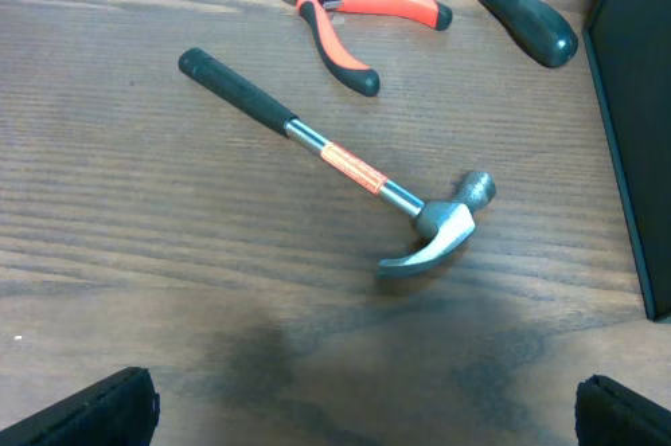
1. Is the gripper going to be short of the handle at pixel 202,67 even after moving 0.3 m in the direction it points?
No.
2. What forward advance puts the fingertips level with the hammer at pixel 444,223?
About 0.096 m.
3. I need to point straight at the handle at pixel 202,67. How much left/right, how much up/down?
Left: 0.089 m and up: 0.054 m.
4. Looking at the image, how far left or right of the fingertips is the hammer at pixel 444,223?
Right: 0.032 m.
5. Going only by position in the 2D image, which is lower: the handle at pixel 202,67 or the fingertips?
The fingertips.
